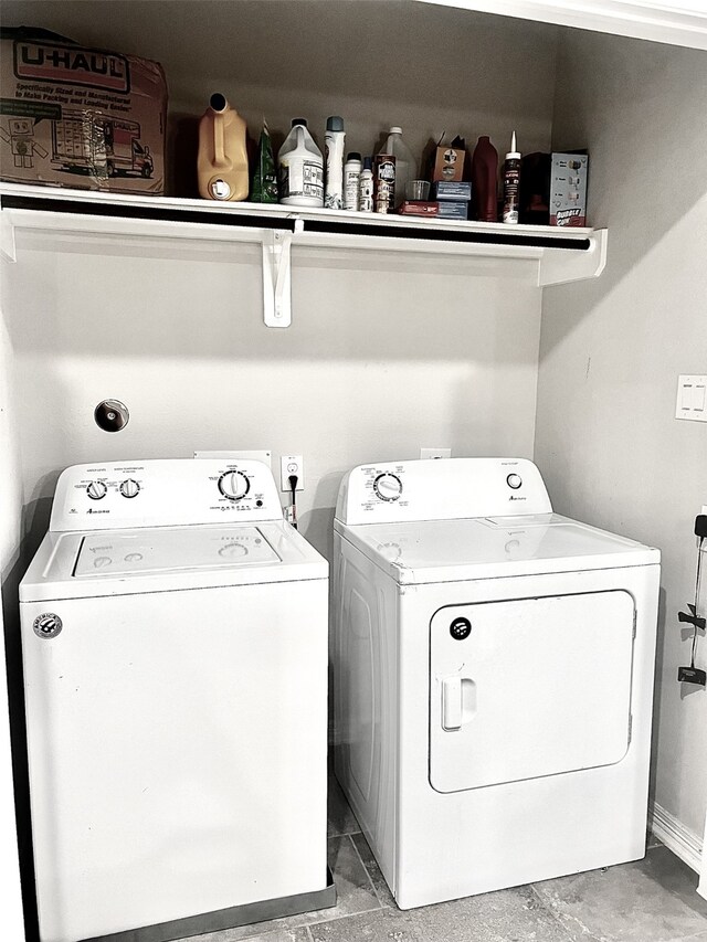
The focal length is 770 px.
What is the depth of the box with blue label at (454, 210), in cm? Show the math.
Edge pixels: (437, 210), (468, 211)
True size ≈ 9.2 cm
Apparent size = √((468 - 437)² + (211 - 210)²) = 31 px
Distance from the camera = focal length × true size / apparent size = 770 × 9.2 / 31 = 228.5 cm
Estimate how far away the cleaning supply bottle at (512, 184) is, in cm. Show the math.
Edge pixels: (512, 132), (511, 225)
True size ≈ 27.7 cm
Apparent size = √((512 - 511)² + (225 - 132)²) = 93 px
Distance from the camera = focal length × true size / apparent size = 770 × 27.7 / 93 = 229.3 cm
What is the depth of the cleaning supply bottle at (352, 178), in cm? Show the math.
Edge pixels: (353, 152), (350, 210)
True size ≈ 16.6 cm
Apparent size = √((353 - 350)² + (210 - 152)²) = 58 px
Distance from the camera = focal length × true size / apparent size = 770 × 16.6 / 58 = 220.4 cm
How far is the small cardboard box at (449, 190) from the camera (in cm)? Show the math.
Edge pixels: (433, 191), (471, 192)
True size ≈ 11.4 cm
Apparent size = √((471 - 433)² + (192 - 191)²) = 38 px
Distance from the camera = focal length × true size / apparent size = 770 × 11.4 / 38 = 231.0 cm
